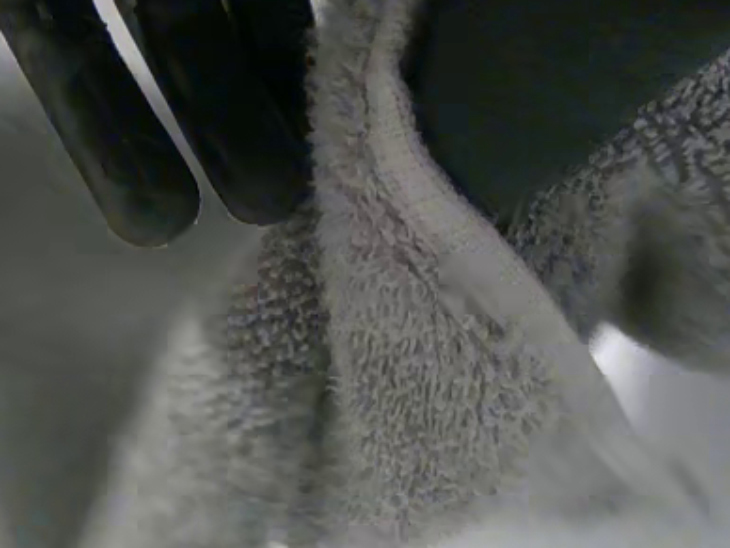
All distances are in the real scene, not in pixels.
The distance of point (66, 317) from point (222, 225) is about 137 mm.
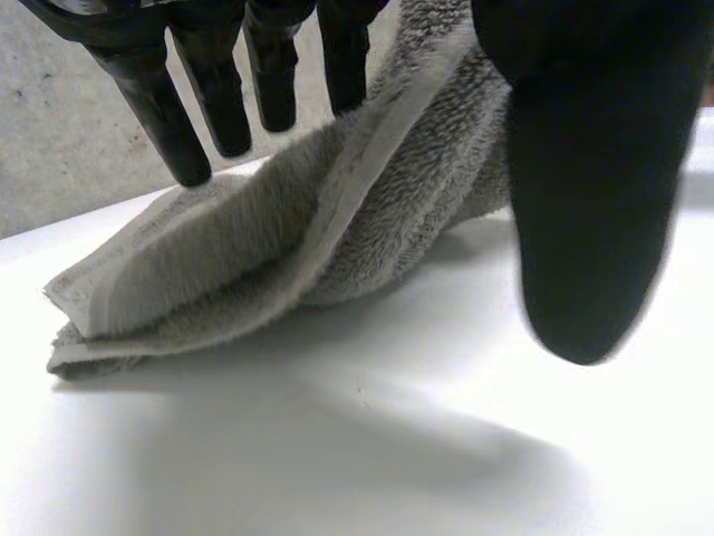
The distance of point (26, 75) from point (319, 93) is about 485 mm.
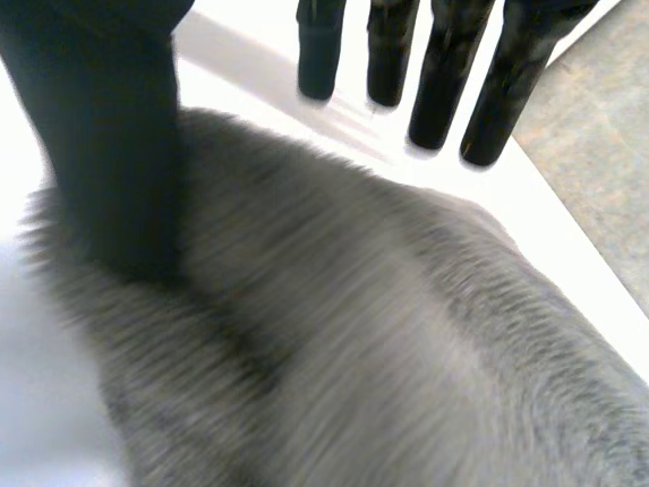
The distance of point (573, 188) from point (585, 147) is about 70 mm.
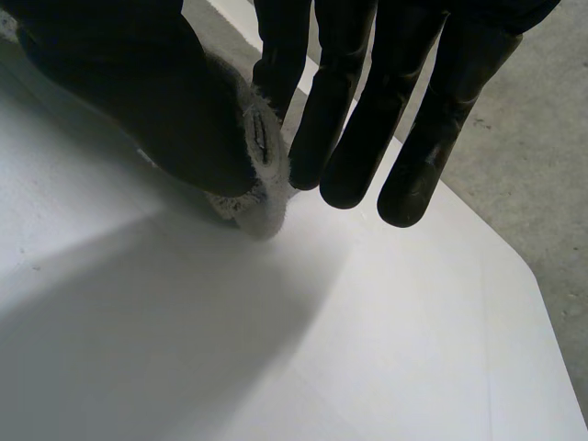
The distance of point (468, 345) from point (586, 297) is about 472 mm.
